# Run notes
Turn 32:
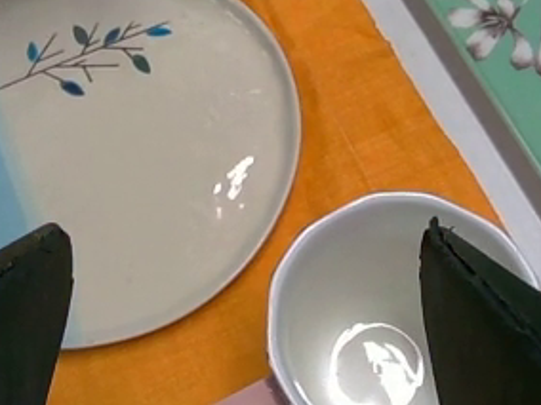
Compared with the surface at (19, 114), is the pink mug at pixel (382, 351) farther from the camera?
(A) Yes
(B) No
(B) No
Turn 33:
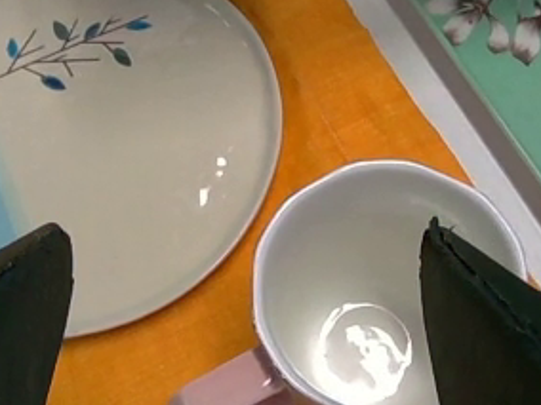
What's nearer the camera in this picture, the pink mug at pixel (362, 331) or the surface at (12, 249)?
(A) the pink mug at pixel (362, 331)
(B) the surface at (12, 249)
(B) the surface at (12, 249)
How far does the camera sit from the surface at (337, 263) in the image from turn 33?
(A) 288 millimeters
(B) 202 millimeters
(A) 288 millimeters
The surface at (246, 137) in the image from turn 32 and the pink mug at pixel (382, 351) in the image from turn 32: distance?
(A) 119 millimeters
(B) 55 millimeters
(A) 119 millimeters
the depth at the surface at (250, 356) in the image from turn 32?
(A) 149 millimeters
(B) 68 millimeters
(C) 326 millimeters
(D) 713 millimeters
(C) 326 millimeters
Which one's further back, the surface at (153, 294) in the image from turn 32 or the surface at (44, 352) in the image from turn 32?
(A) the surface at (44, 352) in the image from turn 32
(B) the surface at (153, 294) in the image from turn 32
(B) the surface at (153, 294) in the image from turn 32
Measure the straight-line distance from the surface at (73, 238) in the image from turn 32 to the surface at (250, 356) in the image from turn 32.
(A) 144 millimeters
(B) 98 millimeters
(B) 98 millimeters
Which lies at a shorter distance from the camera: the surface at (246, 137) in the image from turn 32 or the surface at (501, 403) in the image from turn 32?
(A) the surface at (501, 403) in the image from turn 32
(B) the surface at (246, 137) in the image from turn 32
(A) the surface at (501, 403) in the image from turn 32
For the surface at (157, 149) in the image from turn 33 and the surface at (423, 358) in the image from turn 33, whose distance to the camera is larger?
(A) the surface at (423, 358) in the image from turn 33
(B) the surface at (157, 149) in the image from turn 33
(B) the surface at (157, 149) in the image from turn 33
